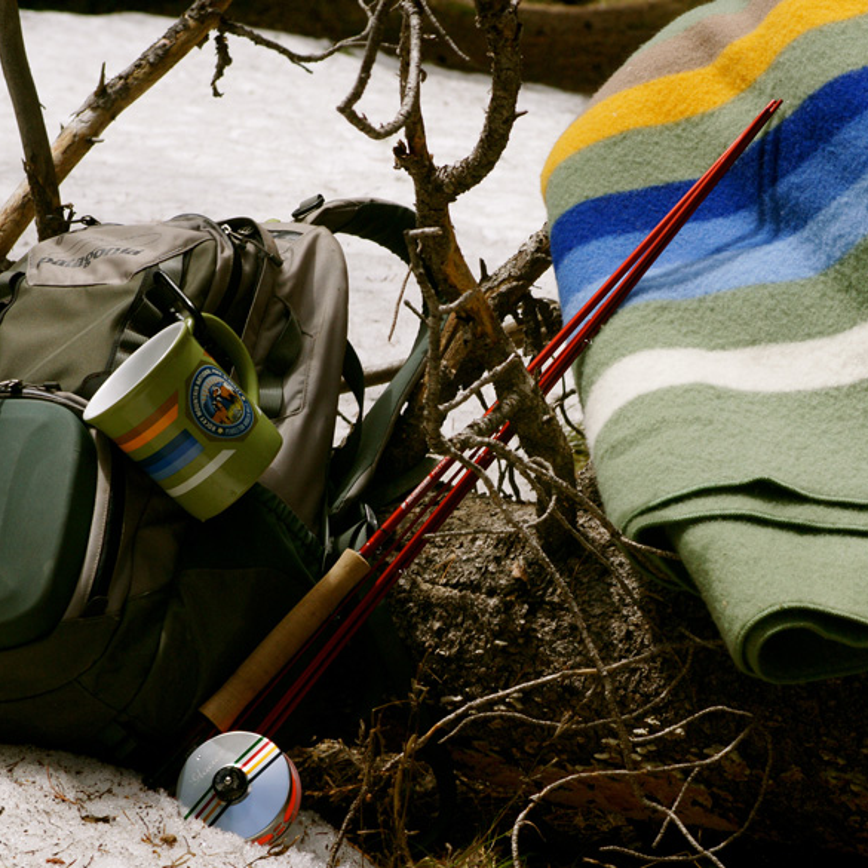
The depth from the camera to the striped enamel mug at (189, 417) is 93.2cm.
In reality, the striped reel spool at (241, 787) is 8.2cm wide.
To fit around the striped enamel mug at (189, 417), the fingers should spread 10.2cm.
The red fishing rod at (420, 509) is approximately 2.9cm in width.
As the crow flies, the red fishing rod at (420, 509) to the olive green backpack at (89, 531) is 23.9cm.
